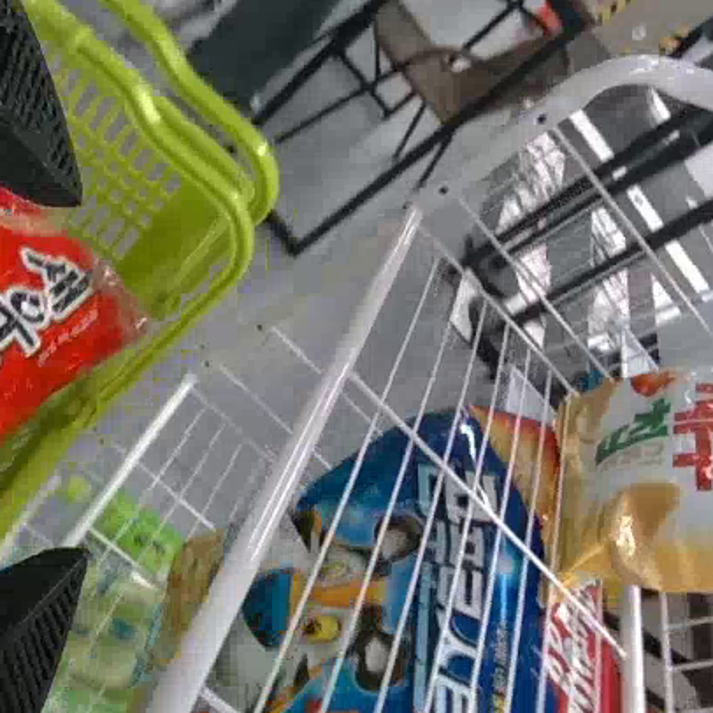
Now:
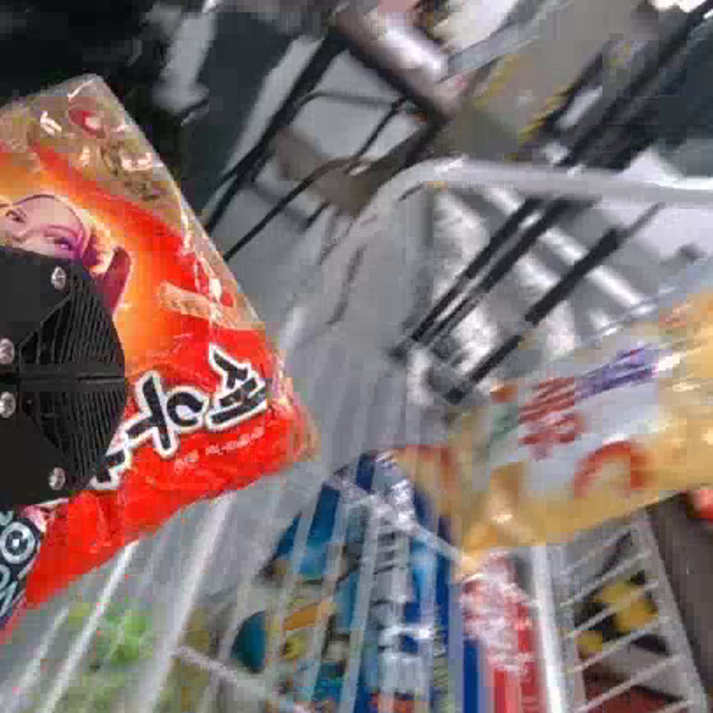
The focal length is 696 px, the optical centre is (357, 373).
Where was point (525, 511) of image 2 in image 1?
[663, 549]
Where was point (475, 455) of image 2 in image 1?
[594, 451]
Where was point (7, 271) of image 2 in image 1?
moved
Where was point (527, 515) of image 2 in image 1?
[662, 553]
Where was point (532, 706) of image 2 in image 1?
out of view
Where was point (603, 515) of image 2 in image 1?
out of view
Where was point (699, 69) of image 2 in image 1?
out of view
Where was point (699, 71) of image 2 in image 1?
out of view
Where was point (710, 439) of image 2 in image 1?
out of view
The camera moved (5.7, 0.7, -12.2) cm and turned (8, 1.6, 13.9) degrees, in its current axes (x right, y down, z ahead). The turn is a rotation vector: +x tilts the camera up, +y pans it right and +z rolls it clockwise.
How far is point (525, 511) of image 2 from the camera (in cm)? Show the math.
Match in image 1: (663, 549)
Lens distortion: small
Without the rotation = (663, 549) rotated by (-8, -1.6, -13.9) degrees = (697, 573)
Shift in x = 697 - 525 = 172 px
Pixels from centre = 697 - 357 = 340 px
Depth = (focal length * move right - pixels from centre * move ahead) / shift = (696 * 5.7 - 340 * (-12.2)) / 172 = (3967.2 - (-4148)) / 172 = 8115.2 / 172 = 47.2 cm
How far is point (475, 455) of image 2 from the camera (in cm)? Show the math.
Match in image 1: (594, 451)
Lens distortion: small
Without the rotation = (594, 451) rotated by (-8, -1.6, -13.9) degrees = (601, 491)
Shift in x = 601 - 475 = 126 px
Pixels from centre = 601 - 357 = 244 px
Depth = (focal length * move right - pixels from centre * move ahead) / shift = (696 * 5.7 - 244 * (-12.2)) / 126 = (3967.2 - (-2976.8)) / 126 = 6944 / 126 = 55.1 cm
